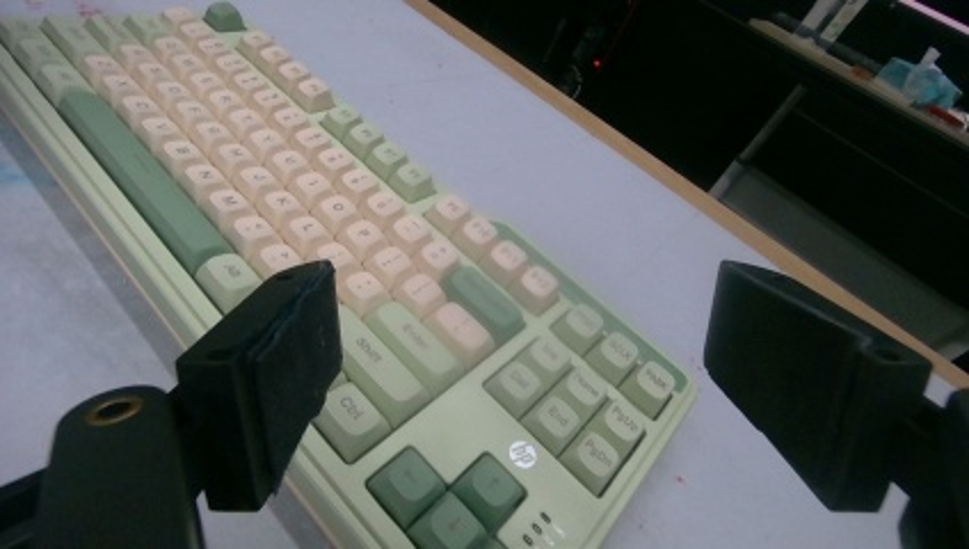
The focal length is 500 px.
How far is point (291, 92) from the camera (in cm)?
27.9
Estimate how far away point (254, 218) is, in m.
0.20
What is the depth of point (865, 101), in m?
0.96
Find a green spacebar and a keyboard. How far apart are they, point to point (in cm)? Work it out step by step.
Green spacebar: at (170, 211), depth ≈ 19.4 cm
Keyboard: at (485, 440), depth ≈ 17.6 cm
Offset in the image plane ≈ 14.9 cm
Depth offset = 19.4 − 17.6 = 1.8 cm
Straight-line distance = √(offset in the image plane² + depth offset²) = √(14.9² + 1.8²) = 15.0 cm
